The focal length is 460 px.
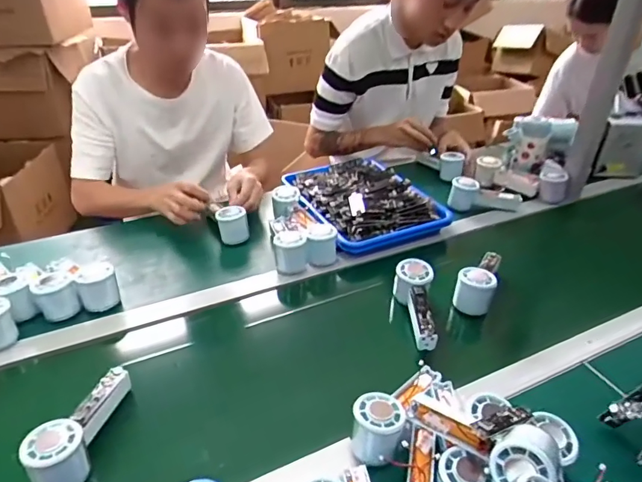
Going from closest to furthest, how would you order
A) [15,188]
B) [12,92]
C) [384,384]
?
[384,384] → [15,188] → [12,92]

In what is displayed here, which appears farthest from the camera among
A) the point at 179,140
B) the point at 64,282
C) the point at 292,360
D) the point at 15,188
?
the point at 15,188

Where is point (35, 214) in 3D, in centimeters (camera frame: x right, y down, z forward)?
(-131.1, -12.3, 212.5)

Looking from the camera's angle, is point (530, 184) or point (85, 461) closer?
point (85, 461)

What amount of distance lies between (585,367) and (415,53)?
0.975 m

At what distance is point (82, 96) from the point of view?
1015mm

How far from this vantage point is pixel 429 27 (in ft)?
3.715

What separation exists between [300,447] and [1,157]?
191.2 cm

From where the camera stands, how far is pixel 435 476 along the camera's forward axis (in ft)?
1.550

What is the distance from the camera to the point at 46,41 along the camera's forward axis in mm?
2121

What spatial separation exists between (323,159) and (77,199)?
0.783 meters

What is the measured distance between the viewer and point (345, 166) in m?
1.126

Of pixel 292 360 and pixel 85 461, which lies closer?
pixel 85 461

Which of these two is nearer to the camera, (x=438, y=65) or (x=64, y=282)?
(x=64, y=282)

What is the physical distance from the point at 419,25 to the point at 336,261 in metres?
0.673

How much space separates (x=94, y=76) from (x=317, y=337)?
35.73 inches

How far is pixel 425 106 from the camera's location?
56.58 inches

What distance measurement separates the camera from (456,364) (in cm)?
81.6

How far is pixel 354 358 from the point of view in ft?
4.434

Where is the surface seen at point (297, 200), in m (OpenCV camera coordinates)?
(-0.048, -0.083, 0.943)

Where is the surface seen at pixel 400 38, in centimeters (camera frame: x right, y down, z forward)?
(20.9, -53.6, 122.4)

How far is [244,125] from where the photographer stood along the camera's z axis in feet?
3.902

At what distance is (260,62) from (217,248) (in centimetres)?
215.2
